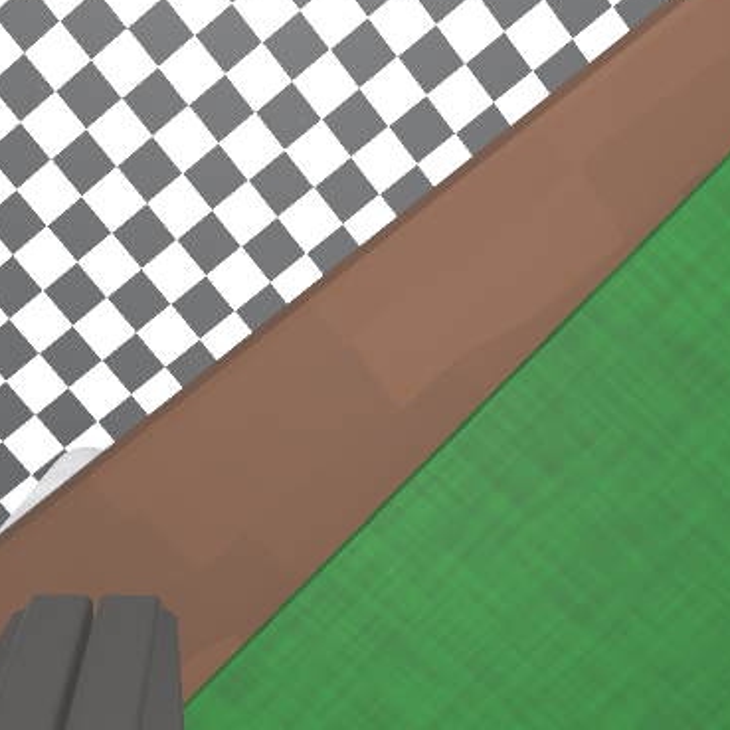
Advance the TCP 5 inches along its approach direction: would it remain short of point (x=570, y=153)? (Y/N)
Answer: N
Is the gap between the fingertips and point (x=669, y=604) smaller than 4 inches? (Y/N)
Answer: N
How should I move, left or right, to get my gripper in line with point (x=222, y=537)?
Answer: right
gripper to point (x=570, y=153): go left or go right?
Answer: right
